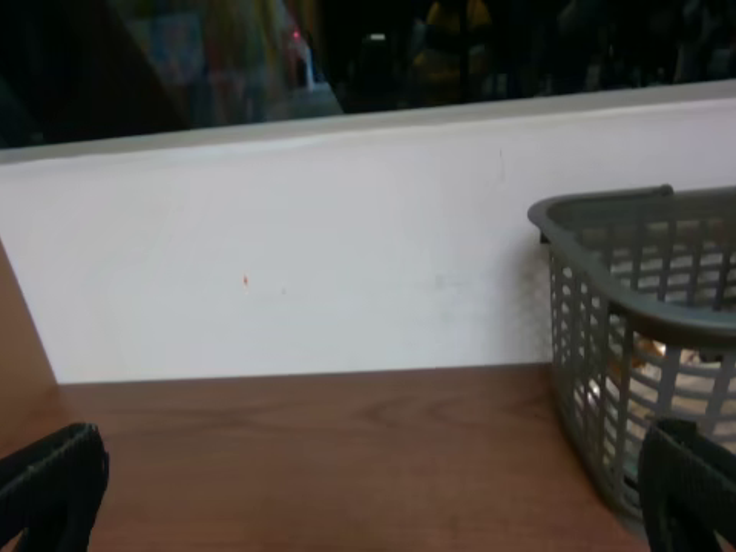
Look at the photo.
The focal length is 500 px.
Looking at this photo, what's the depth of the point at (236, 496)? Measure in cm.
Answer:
57.1
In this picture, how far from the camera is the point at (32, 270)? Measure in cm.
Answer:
71.5
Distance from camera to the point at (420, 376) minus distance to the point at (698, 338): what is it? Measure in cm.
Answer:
40.6
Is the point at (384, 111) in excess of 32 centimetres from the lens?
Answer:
yes
